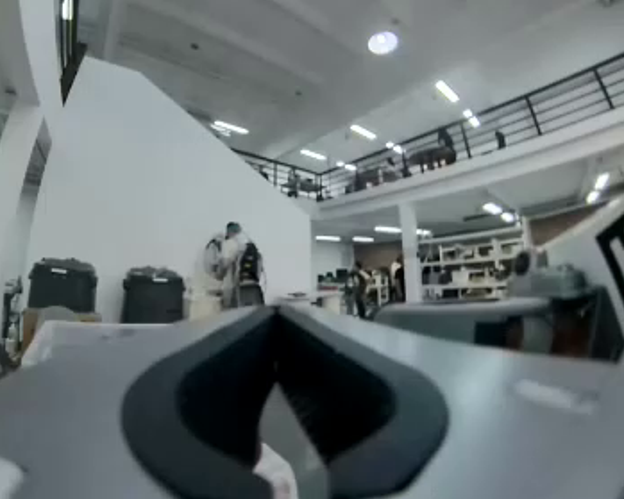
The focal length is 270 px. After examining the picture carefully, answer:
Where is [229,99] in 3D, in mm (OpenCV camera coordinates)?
(-2472, -4550, 7089)

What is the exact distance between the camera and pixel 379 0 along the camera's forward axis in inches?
161.70

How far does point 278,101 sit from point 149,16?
176.64 inches

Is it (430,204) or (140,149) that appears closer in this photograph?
(140,149)

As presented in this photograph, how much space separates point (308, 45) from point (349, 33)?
41.77 inches

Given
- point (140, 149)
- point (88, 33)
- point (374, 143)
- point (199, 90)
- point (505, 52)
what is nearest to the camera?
point (140, 149)

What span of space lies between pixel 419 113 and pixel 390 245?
4.72 meters

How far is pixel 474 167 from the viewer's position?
435.4 cm

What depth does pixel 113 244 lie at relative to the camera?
2.58 m

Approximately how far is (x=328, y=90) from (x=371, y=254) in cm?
602.7

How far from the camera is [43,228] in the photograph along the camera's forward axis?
2.04m

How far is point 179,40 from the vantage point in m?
4.60

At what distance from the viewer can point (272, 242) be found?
13.912 feet

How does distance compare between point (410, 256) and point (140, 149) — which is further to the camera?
point (410, 256)

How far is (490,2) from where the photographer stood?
3808mm

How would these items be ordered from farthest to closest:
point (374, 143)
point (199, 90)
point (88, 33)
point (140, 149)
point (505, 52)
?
point (374, 143), point (199, 90), point (505, 52), point (88, 33), point (140, 149)

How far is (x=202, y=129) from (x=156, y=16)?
3.74 metres

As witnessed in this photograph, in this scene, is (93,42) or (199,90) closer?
(93,42)

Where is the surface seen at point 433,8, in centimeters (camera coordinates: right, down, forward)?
(293.6, -497.9, 422.1)

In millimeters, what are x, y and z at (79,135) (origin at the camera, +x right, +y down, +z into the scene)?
(-2686, -1187, 2222)

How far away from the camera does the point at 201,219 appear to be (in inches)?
132.86

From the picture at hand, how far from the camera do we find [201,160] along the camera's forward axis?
337.5 centimetres

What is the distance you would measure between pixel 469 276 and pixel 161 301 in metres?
5.15
